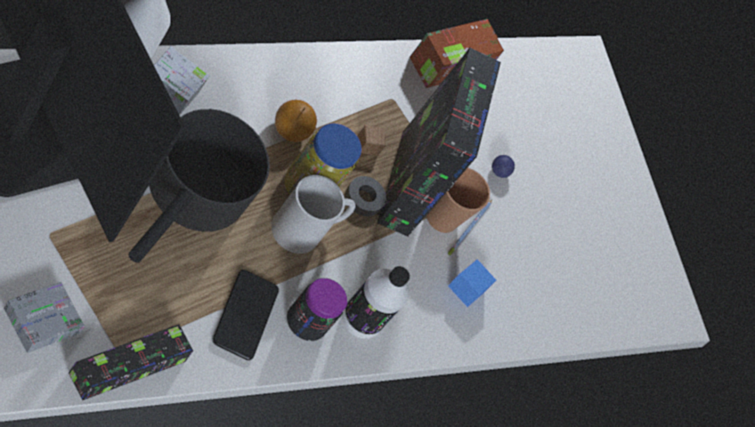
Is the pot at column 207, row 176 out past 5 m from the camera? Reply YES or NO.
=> NO
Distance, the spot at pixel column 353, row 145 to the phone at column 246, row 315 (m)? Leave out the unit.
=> 0.32
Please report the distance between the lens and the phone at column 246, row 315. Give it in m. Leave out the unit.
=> 3.25
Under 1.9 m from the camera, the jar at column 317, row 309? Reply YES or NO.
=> NO
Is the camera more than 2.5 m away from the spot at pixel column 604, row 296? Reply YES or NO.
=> YES
